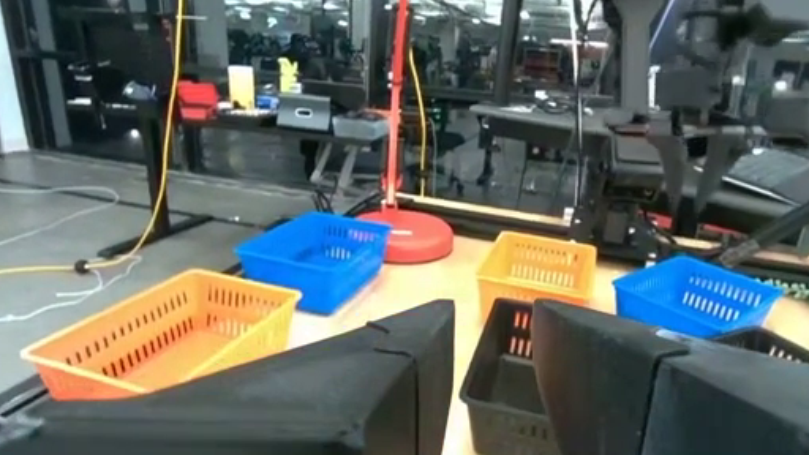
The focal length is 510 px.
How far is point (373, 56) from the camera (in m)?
2.57
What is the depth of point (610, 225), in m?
0.70
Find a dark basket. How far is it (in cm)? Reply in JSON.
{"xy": [512, 430], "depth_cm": 32.8}
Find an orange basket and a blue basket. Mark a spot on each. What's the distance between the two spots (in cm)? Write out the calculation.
Orange basket: at (203, 324), depth ≈ 47.0 cm
Blue basket: at (688, 296), depth ≈ 56.9 cm
Difference across the image ≈ 49.4 cm
Depth difference = 56.9 - 47.0 = 9.9 cm
Distance = sqrt(difference across the image^2 + depth difference^2) = sqrt(49.4^2 + 9.9^2) = 50.4 cm
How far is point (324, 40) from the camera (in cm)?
279.6
